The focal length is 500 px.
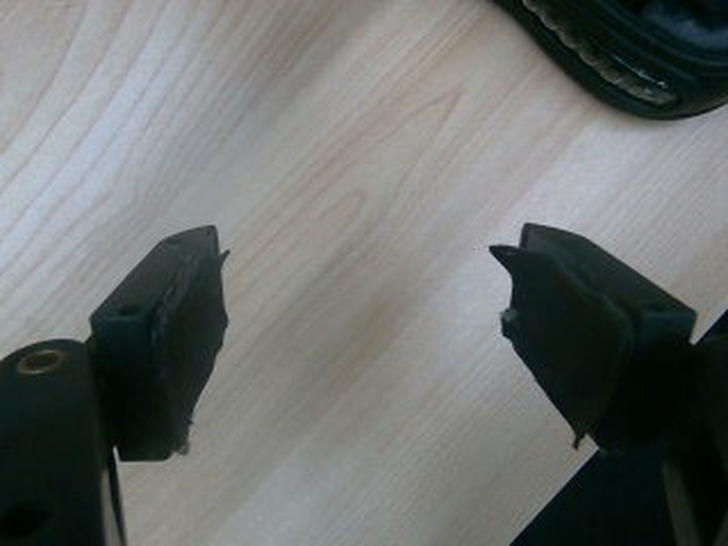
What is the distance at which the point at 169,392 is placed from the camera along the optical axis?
0.076 meters

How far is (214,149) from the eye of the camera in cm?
17.2

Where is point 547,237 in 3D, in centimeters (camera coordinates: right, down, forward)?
(3.7, -0.7, 10.2)

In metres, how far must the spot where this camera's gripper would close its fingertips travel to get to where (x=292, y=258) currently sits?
0.071

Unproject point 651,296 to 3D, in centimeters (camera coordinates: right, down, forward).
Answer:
(4.4, 0.4, 7.8)

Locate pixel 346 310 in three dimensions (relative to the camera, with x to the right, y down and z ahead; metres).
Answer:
(-0.006, 0.013, 0.176)

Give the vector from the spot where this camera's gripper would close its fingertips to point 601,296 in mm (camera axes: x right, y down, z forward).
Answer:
(39, 8, -26)

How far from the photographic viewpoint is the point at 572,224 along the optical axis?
0.180 m

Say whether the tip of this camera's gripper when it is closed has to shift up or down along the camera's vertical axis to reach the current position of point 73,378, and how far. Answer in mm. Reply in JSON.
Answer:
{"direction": "down", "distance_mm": 19}

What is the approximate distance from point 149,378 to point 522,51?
0.543 feet

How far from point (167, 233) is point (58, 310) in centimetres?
4.8

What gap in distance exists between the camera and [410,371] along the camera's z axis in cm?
17.9

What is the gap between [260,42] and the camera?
0.561 ft

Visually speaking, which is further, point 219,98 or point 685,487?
point 219,98

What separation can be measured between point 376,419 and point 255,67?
0.435 feet

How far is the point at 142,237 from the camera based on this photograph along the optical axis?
0.562 ft

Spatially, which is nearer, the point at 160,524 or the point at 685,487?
the point at 685,487

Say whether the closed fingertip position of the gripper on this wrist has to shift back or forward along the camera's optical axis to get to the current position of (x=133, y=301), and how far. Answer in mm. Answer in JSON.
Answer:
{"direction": "back", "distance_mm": 33}

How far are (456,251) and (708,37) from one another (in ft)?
0.316

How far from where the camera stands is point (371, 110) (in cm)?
17.4

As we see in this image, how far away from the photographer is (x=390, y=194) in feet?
0.577

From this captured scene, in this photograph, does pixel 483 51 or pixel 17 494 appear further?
pixel 483 51

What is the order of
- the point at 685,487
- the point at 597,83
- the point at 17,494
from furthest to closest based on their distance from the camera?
the point at 597,83, the point at 685,487, the point at 17,494

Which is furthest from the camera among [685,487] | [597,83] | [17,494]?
[597,83]

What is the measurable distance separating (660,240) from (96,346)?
0.185 metres

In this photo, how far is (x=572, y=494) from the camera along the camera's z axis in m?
0.184
